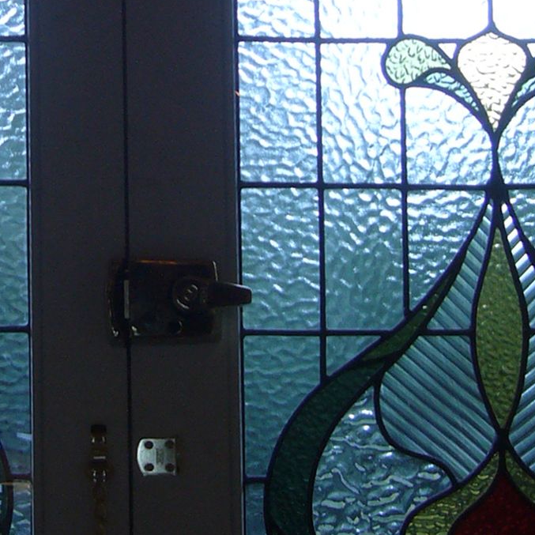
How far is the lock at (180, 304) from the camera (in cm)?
195.2
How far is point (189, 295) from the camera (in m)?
1.93
